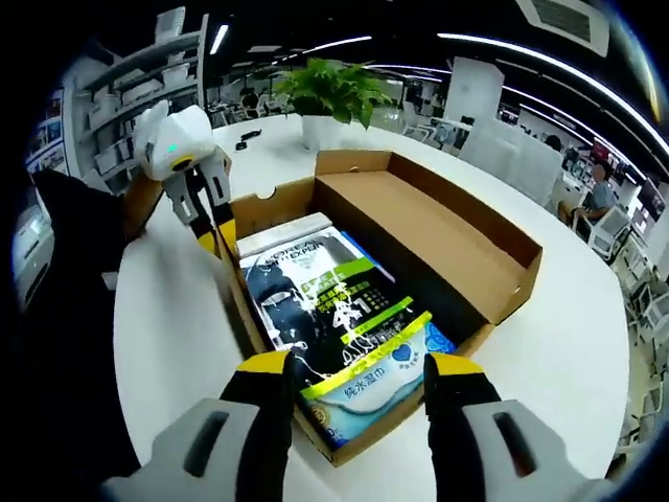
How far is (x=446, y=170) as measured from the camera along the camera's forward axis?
26.20 inches

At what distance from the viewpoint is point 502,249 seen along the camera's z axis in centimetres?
25.5

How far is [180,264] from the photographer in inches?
11.02

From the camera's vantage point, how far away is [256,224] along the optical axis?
0.941 ft

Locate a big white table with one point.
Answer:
(584, 356)

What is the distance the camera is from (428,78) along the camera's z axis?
3.760 metres

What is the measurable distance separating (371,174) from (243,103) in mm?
5151

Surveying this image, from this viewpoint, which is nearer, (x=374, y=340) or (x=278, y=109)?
(x=374, y=340)

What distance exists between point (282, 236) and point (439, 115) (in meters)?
5.488

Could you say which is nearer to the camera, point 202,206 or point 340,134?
point 202,206

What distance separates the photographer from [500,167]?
0.744 m

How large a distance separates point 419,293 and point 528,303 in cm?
24.1

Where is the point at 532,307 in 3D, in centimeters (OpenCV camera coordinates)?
(29.9, 8.7, 26.4)

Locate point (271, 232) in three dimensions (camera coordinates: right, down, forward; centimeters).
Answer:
(-9.4, -2.7, 24.6)

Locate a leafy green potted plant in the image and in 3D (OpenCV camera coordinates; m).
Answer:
[332, 92], at (-0.056, -0.490, 0.529)

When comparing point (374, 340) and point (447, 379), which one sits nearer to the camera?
point (447, 379)

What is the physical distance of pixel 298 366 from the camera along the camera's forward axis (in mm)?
139

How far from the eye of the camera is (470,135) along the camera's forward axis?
31.48 inches

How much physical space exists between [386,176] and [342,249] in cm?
19.3
